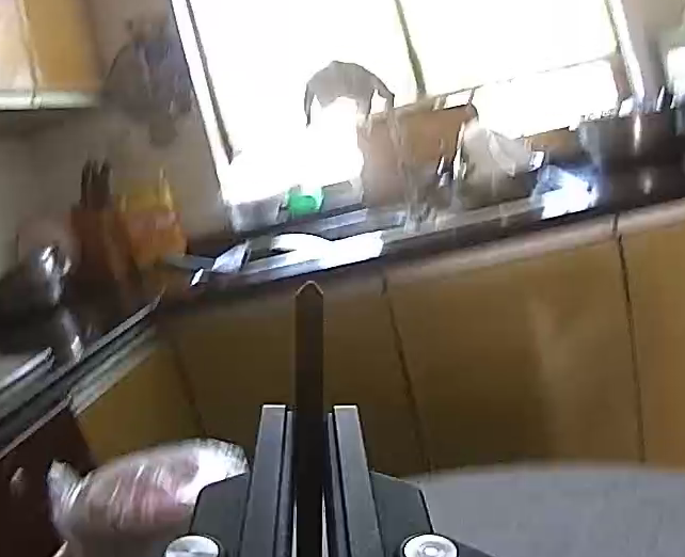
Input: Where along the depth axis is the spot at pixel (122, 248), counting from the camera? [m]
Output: Depth: 1.69 meters.
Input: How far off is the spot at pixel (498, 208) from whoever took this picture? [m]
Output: Maybe 1.24 meters.
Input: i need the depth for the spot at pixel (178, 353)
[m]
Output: It's roughly 1.23 meters from the lens.
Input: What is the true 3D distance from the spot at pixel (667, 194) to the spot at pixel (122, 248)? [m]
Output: Estimated: 1.33 meters.
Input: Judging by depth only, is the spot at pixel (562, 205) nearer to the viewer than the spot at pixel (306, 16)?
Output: yes
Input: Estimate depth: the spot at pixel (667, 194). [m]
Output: I'd estimate 1.05 meters.
